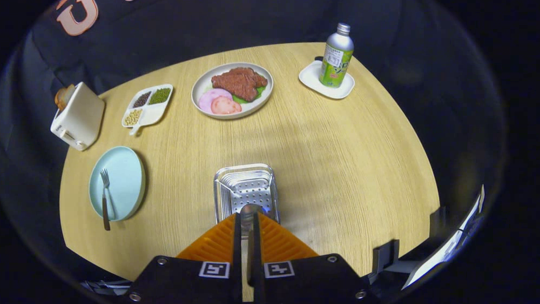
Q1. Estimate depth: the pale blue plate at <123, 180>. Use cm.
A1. 30.6 cm

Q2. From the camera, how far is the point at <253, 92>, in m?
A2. 0.382 m

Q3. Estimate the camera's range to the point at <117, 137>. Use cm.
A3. 37.5 cm

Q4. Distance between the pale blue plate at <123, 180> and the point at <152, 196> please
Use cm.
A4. 9.5 cm

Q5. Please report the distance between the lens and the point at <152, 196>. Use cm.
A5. 30.7 cm

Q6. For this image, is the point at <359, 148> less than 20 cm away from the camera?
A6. nope

